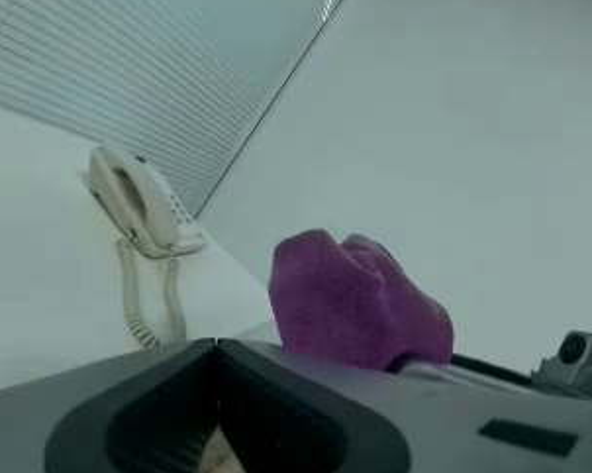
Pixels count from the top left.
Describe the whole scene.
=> A cream-coloured corded telephone sits on a white surface, with ribbed blinds or panelling behind it and a plain pale wall to the right. In the foreground is a purple fuzzy cloth beside some metal equipment. The dark and grey parts of a gripper fill the bottom of the view.
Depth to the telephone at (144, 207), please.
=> approx. 16 inches
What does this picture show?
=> It shows a gripper's view of a purple cloth and a corded desk phone on a white surface.
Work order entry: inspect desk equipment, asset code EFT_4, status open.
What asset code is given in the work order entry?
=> The asset code is EFT_4.
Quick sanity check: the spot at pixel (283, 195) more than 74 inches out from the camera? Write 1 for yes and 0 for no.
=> 0
